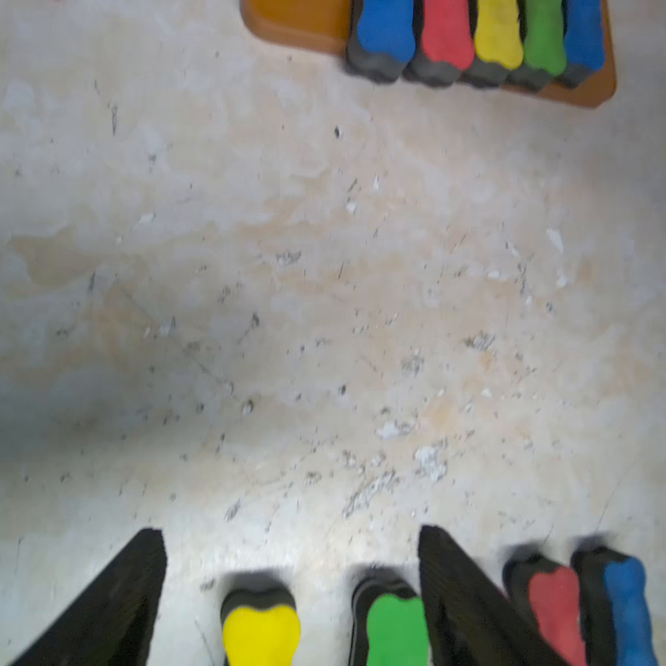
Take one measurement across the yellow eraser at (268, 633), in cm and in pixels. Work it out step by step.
Real size ≈ 3.7 cm
Edges: (222, 633), (300, 633)
Apparent size = 300 - 222 = 78 px
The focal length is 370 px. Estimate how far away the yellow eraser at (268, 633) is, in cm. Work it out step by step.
Depth = focal length · real size / apparent size = 370 · 3.7 / 78 = 17.6 cm
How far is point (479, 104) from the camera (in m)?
0.270
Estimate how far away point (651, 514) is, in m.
0.271
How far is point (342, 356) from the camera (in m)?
0.221
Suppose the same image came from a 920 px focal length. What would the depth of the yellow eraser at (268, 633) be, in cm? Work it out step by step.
Depth = focal length · real size / apparent size = 920 · 3.7 / 78 = 43.6 cm
